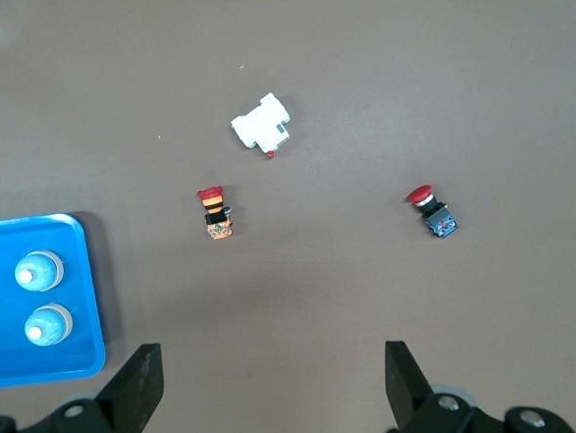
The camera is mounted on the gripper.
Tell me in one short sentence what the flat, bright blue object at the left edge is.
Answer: It is a blue tray with rounded corners.
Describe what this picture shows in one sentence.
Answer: Two dark gripper fingers reach over a plain gray surface holding two small toy figures with red tops, a small white toy piece, and a blue tray with two light blue rounded objects on it.
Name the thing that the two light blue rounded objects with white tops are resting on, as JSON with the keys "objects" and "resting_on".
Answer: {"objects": "two light blue rounded objects with white tops", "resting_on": "blue tray"}
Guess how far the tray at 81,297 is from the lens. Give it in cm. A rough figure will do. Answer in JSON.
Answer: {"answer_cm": 62}
